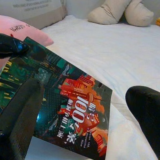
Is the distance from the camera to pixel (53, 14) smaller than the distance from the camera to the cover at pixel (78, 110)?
no

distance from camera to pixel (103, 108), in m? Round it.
0.26 metres

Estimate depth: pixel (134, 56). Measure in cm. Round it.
56 centimetres

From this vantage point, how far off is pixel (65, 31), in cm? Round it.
80 centimetres

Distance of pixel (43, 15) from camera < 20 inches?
no

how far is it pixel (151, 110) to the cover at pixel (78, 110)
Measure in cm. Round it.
15 centimetres

